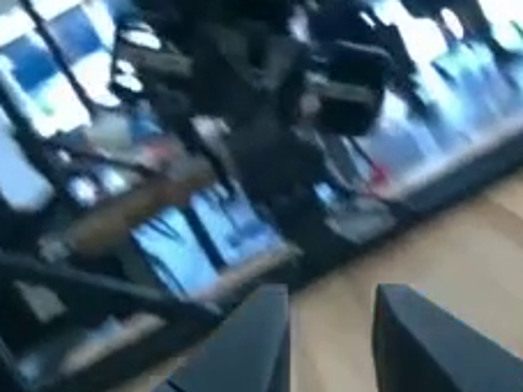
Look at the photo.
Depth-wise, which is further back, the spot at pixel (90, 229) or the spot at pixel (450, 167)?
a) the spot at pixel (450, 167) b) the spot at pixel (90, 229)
b)
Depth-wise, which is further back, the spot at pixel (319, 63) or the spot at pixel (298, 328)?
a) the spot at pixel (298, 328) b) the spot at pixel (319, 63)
a)
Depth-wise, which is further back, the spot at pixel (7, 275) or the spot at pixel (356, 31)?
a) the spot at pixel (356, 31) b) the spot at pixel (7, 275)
b)
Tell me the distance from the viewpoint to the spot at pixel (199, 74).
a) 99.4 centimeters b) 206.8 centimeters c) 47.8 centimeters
c)
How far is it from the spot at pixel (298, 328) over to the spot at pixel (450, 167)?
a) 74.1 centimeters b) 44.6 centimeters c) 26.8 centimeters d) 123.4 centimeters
c)
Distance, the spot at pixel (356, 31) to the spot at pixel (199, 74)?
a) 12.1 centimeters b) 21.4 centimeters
a)
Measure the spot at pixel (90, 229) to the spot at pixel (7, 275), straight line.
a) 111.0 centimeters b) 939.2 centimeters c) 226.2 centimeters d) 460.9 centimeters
a)
